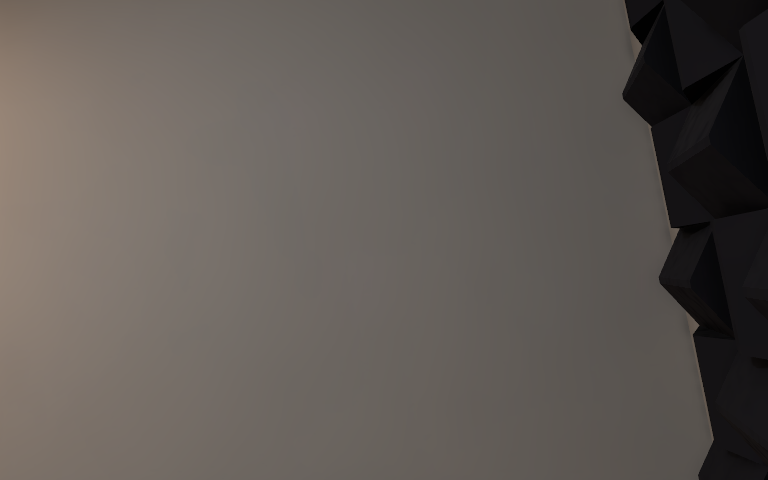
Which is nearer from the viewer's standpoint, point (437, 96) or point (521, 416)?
point (521, 416)

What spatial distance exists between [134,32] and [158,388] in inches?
33.79

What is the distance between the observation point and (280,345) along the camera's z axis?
0.98 meters

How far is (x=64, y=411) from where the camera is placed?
115.1 centimetres

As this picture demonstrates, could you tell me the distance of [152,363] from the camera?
3.536 feet

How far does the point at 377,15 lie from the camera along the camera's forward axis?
3.115 ft

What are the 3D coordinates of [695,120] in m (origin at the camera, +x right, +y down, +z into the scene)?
(0.361, -0.138, 0.538)

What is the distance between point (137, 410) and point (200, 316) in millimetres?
281

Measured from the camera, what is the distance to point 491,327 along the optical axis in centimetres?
85.4

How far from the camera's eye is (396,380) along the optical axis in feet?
2.96

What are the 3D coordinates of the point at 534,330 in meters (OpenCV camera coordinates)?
(0.269, 0.162, 0.831)

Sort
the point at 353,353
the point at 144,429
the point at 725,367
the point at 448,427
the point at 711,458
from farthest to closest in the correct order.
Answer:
the point at 144,429 > the point at 353,353 > the point at 448,427 > the point at 711,458 > the point at 725,367

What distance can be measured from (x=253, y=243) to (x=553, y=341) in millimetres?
638

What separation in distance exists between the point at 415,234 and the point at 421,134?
196 millimetres

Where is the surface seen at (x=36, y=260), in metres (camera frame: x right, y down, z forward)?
(-0.899, 0.053, 1.202)

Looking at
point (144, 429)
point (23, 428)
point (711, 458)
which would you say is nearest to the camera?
point (711, 458)

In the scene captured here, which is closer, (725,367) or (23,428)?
(725,367)

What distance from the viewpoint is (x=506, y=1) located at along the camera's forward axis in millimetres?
873

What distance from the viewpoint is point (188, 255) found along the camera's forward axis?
106.2cm

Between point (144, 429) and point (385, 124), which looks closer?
point (385, 124)

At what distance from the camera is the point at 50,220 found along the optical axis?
1.19 metres

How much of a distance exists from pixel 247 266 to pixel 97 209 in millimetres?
452

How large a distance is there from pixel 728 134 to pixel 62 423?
144.2 cm
